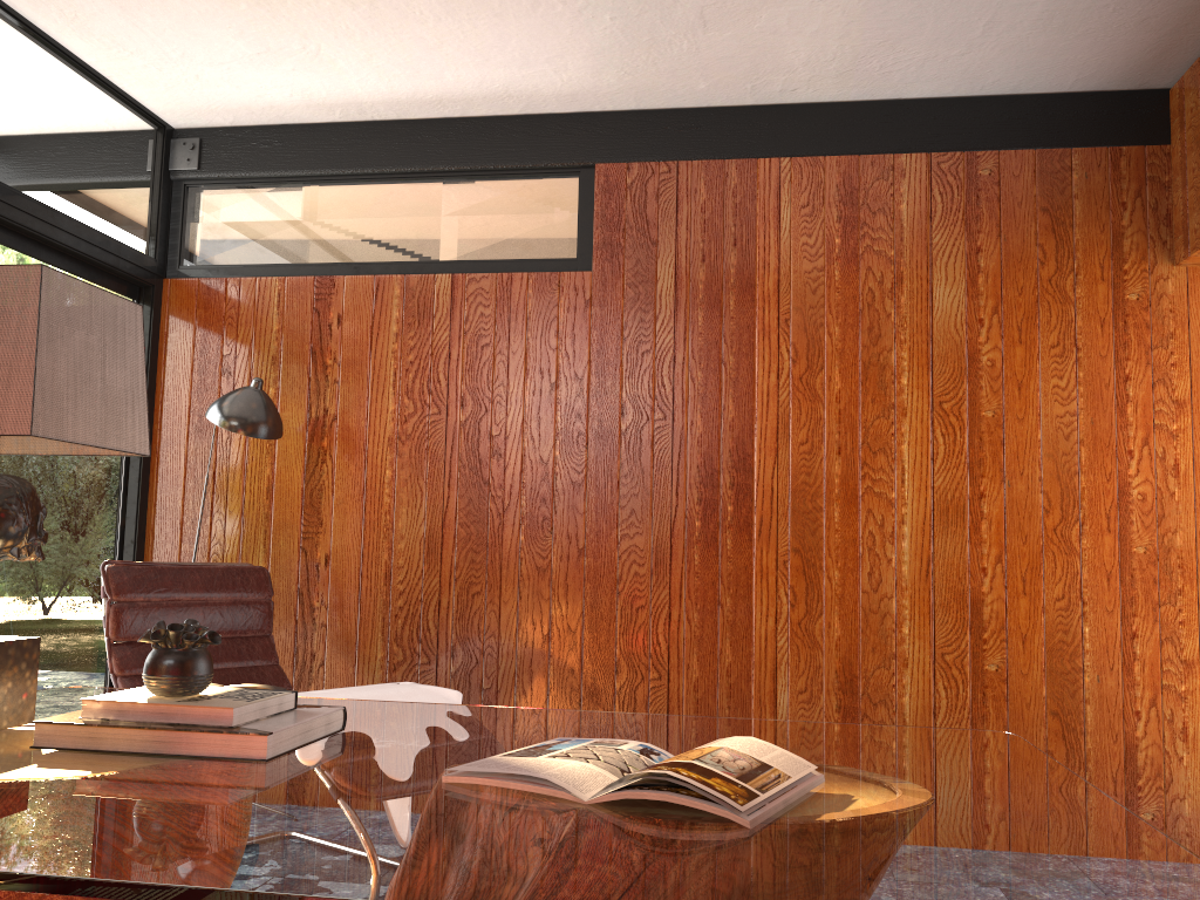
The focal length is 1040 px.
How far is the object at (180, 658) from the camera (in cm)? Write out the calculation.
Edge pixels: (138, 641), (221, 641)
True span ≈ 12.7 cm
Span in pixels = 221 - 138 = 83 px
Distance = focal length · true span / span in pixels = 1040 · 12.7 / 83 = 159.1 cm
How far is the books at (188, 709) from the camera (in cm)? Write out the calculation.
Edge pixels: (82, 704), (296, 704)
True span ≈ 33.0 cm
Span in pixels = 296 - 82 = 214 px
Distance = focal length · true span / span in pixels = 1040 · 33.0 / 214 = 160.4 cm
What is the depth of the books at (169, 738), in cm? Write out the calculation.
Edge pixels: (33, 738), (341, 730)
True span ≈ 48.0 cm
Span in pixels = √((341 - 33)² + (738 - 730)²) = 308 px
Distance = focal length · true span / span in pixels = 1040 · 48.0 / 308 = 162.1 cm
